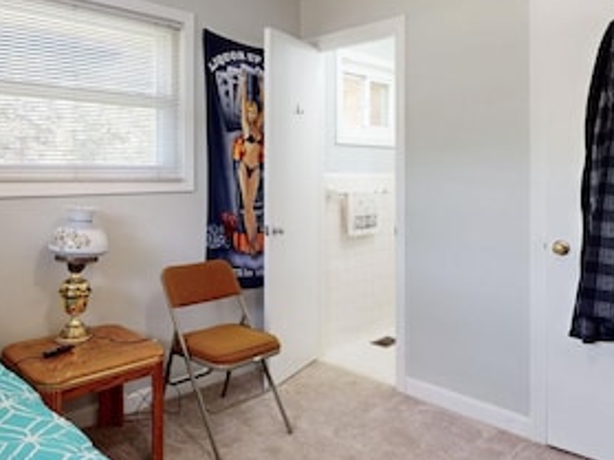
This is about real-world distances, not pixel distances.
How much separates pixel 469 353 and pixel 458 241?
59 centimetres

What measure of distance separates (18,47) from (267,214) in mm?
1568

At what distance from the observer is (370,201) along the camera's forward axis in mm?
4121

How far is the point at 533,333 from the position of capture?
9.06 feet

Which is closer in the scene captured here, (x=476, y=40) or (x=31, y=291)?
(x=31, y=291)

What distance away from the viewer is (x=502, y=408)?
115 inches

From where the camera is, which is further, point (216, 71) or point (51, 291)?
point (216, 71)

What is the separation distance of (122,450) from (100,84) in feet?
5.72

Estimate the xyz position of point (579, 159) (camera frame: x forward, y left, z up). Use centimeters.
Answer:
(254, -119, 34)

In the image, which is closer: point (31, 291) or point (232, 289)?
point (31, 291)

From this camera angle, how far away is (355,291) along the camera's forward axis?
13.6 ft

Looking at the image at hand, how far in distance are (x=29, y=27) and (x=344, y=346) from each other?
2956mm

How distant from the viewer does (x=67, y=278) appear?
2.40 meters

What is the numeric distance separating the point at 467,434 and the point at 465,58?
1880 millimetres

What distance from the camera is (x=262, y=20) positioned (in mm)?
3283

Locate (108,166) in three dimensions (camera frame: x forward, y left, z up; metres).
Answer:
(2.60, 1.04, 0.34)

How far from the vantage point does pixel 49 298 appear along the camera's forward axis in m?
2.38

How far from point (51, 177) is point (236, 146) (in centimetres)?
111

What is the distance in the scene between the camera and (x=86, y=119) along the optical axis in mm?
2478

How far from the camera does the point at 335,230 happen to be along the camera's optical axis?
3.89m

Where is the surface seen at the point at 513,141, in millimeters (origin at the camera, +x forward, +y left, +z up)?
(2718, -978, 452)
